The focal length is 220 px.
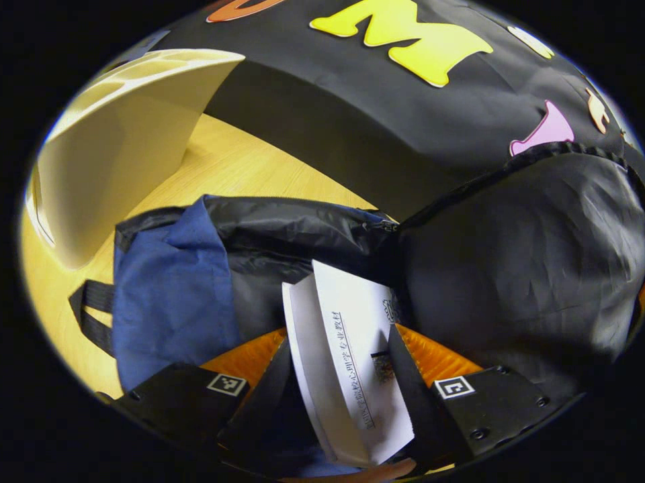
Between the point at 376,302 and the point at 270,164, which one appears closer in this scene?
the point at 376,302

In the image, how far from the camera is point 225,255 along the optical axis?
0.487ft

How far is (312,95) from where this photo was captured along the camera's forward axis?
1.087 ft

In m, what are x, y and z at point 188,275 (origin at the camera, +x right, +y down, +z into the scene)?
(-0.097, 0.027, 0.129)

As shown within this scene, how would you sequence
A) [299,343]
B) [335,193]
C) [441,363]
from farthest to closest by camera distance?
1. [335,193]
2. [299,343]
3. [441,363]

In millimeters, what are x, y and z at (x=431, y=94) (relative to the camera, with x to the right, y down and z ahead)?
(209, -346, 289)

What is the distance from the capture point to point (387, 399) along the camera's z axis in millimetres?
94

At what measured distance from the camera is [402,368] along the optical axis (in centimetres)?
9.4

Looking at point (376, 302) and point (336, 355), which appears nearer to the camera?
point (336, 355)

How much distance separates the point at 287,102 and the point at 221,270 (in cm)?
39.7

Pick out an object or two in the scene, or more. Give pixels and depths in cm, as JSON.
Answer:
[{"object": "pale wooden table", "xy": [219, 168], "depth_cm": 27.7}, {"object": "white paperback book", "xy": [347, 362], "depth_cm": 10.0}]

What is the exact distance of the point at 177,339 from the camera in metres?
0.103

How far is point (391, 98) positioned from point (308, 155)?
0.227 m

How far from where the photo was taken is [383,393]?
9.6cm

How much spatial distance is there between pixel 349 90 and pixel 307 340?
0.458m

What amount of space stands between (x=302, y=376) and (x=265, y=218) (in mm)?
127

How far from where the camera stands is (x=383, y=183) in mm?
462

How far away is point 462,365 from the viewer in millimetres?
73
